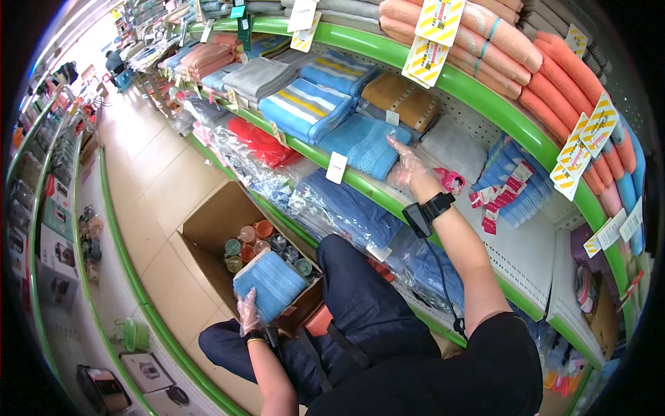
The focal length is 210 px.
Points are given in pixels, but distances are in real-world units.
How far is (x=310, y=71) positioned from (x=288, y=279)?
61.9 cm

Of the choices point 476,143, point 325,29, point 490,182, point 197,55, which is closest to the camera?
point 325,29

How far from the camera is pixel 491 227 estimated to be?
1.446 feet

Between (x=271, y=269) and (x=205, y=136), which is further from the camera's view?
(x=205, y=136)

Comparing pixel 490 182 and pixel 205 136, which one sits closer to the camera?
pixel 490 182

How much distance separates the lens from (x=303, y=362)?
42.4cm

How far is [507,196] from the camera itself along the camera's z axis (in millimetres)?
398

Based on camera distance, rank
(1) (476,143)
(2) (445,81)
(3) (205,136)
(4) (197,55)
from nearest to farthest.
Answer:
(2) (445,81) < (1) (476,143) < (4) (197,55) < (3) (205,136)

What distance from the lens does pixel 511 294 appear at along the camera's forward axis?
1.233 ft

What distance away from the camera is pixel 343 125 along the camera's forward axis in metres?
0.526

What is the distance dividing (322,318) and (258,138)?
0.703 metres

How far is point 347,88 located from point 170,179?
5.088 feet

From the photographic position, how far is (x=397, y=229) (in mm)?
674

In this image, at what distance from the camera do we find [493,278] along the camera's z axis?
279 millimetres

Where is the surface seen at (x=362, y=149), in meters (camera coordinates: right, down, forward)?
(0.065, -0.124, 0.474)

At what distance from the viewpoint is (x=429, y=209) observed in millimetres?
383

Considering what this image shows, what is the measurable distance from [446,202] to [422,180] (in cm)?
6.3

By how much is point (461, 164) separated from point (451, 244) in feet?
0.777

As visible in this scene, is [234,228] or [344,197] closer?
[344,197]

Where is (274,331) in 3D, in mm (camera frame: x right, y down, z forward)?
(-164, 351, 498)

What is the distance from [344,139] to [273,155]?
38.5cm

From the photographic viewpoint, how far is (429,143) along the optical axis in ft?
1.643

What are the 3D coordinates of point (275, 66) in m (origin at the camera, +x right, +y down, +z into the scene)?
(-0.175, -0.414, 0.535)
